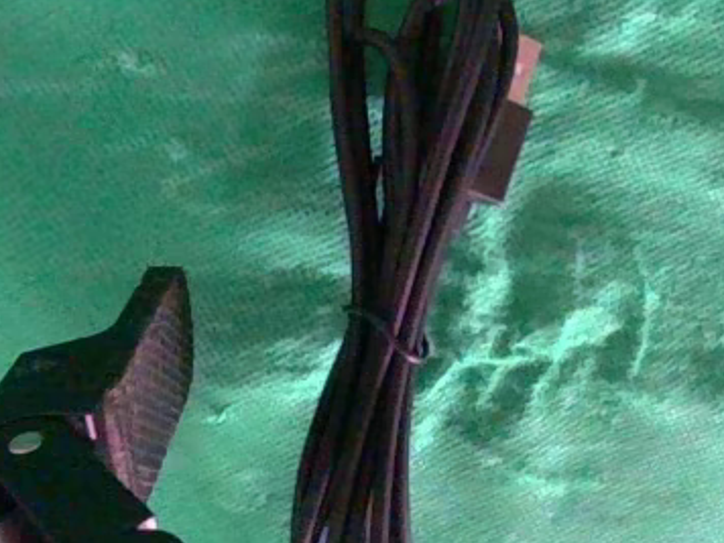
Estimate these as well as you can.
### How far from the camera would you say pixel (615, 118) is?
Maybe 15.2 cm.

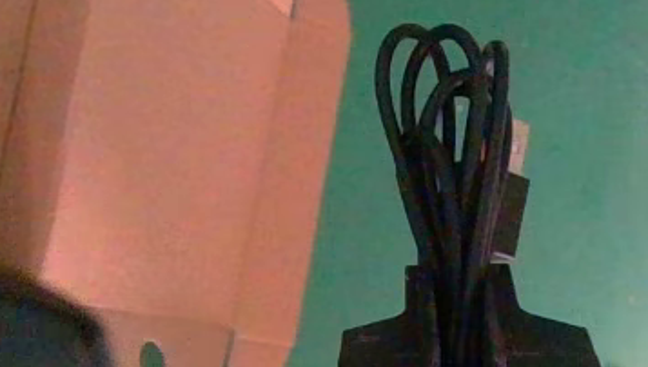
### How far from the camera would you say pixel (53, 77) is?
Maybe 43.7 cm.

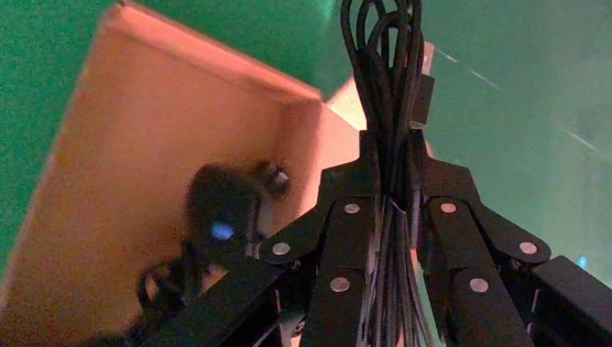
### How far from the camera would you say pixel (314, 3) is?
Maybe 47.3 cm.

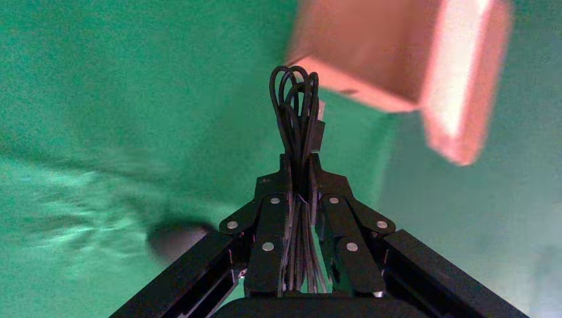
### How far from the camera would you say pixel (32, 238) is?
Maybe 26.0 cm.

